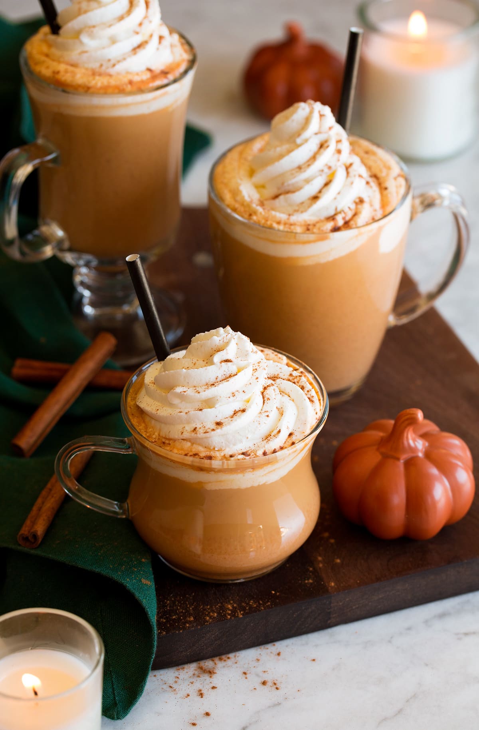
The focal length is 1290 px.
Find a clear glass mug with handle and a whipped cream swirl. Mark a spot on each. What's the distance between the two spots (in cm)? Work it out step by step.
Clear glass mug with handle: pixel (210, 498), depth ~ 50.0 cm
Whipped cream swirl: pixel (227, 398), depth ~ 49.4 cm
Difference across the image ~ 3.9 cm
Depth difference = 50.0 - 49.4 = 0.6 cm
Straight-line distance = sqrt(difference across the image**2 + depth difference**2) = sqrt(3.9**2 + 0.6**2) = 3.9 cm
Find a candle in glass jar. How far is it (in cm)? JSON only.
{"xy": [419, 86], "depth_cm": 81.7}
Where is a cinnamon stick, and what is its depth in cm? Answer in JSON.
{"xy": [64, 395], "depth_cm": 59.5}
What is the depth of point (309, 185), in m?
0.56
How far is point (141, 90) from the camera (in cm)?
59.0
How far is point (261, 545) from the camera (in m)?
0.51
